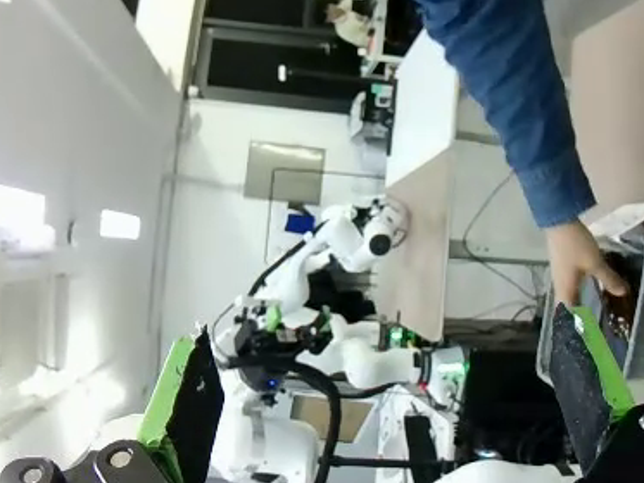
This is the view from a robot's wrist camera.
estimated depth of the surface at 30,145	2668 mm.
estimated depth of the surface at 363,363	1875 mm.
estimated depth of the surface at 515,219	2605 mm.
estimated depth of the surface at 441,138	1958 mm.
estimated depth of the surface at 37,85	2657 mm.
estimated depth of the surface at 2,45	2265 mm.
